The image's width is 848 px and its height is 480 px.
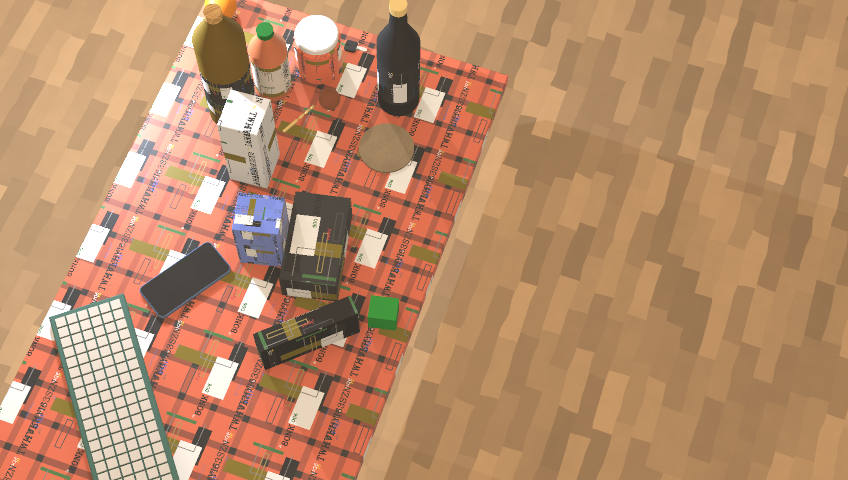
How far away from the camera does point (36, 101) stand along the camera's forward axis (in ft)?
11.15

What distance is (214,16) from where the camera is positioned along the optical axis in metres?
2.22

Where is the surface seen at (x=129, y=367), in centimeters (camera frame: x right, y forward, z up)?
(-48.9, 227.8, -21.2)

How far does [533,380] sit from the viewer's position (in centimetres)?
310.9

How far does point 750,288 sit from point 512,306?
56.1cm

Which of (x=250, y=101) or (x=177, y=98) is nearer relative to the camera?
(x=250, y=101)

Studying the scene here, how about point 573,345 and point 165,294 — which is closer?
point 165,294

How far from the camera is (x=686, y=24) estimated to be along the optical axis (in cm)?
352.2

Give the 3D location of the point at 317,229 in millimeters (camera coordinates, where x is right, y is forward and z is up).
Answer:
(-181, 2332, 18)

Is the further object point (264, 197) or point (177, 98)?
point (177, 98)

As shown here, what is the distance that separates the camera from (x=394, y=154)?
8.103 ft

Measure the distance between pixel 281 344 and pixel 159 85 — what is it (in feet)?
4.54

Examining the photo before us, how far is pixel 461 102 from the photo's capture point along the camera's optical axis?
2522 millimetres

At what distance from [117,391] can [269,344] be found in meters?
0.27

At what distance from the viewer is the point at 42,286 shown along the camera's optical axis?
3.19 metres

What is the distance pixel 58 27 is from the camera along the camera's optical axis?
3.49 metres

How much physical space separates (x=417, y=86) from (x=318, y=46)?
190mm
